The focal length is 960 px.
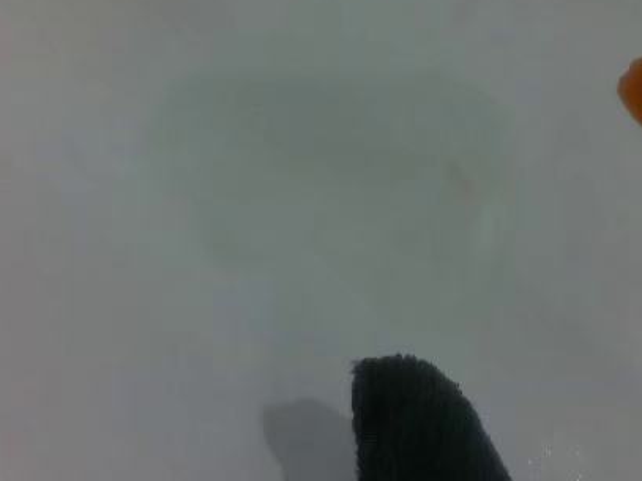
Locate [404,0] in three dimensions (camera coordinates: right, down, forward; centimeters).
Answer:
(2.7, -7.7, 30.6)

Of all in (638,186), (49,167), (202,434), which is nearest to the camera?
(202,434)

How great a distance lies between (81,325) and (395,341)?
7.6cm

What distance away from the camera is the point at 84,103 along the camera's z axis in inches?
10.16

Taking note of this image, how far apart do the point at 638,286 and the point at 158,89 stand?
0.470 feet

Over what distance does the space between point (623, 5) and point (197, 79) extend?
0.503ft

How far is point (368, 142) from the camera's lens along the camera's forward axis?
0.273m

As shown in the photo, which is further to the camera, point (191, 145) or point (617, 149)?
point (617, 149)

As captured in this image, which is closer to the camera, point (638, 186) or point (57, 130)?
point (57, 130)

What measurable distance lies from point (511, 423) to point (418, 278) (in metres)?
0.043

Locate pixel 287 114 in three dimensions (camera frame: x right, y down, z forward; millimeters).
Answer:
(-9, -36, 272)

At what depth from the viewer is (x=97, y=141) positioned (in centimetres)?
25.3

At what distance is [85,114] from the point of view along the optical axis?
10.09 inches

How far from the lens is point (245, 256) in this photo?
24.4 cm

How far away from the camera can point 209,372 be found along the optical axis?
22.6cm

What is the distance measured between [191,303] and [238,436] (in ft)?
0.114

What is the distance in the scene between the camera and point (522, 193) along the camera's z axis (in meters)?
0.276

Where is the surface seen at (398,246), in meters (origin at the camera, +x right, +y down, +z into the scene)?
(0.021, 0.002, 0.257)

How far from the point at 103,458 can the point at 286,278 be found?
0.207ft

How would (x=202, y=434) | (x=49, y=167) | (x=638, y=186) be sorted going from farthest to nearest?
(x=638, y=186), (x=49, y=167), (x=202, y=434)

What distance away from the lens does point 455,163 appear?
0.906ft

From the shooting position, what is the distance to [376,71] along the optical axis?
0.288 metres

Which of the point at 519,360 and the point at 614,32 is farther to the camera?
the point at 614,32
